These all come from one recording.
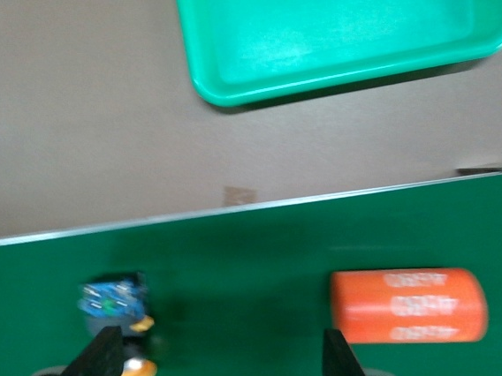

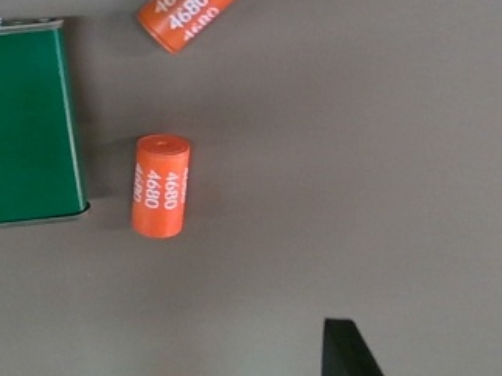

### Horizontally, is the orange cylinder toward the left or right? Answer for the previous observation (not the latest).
right

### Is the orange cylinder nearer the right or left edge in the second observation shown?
left

